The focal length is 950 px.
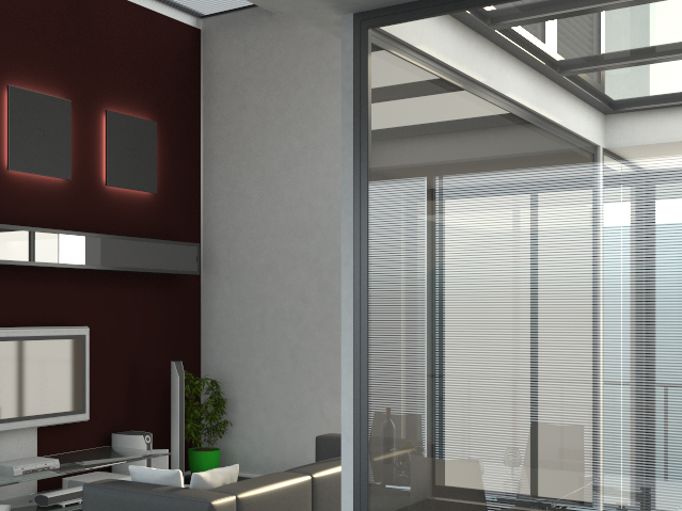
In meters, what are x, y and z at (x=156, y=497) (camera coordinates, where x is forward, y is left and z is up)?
(4.83, 0.96, -1.27)

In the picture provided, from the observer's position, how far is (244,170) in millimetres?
9344

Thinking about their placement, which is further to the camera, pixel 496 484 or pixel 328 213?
pixel 328 213

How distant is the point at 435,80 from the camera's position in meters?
3.35

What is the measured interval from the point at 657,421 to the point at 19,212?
5888mm

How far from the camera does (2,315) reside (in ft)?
24.1

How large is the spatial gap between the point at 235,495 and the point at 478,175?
2439mm

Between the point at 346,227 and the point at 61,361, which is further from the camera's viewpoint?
the point at 61,361

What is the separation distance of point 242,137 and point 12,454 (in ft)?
12.6

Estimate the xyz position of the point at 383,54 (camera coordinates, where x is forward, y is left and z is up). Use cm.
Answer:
(346, -15, 72)

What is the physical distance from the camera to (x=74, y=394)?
770cm

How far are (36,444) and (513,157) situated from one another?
18.3ft

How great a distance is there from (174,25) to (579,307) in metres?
7.14

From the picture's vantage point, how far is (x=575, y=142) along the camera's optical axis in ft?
10.2

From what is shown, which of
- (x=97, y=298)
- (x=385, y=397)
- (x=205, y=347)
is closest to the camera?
(x=385, y=397)

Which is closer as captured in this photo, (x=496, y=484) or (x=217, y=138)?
(x=496, y=484)

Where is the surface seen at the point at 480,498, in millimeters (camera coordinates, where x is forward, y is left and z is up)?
(3183, -469, -818)

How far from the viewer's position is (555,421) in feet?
10.1

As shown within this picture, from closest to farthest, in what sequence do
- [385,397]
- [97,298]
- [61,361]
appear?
[385,397]
[61,361]
[97,298]

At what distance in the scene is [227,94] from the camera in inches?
374

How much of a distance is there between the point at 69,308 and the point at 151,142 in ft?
6.10

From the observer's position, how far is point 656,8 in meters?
3.00

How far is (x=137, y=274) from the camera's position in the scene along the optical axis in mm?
8723
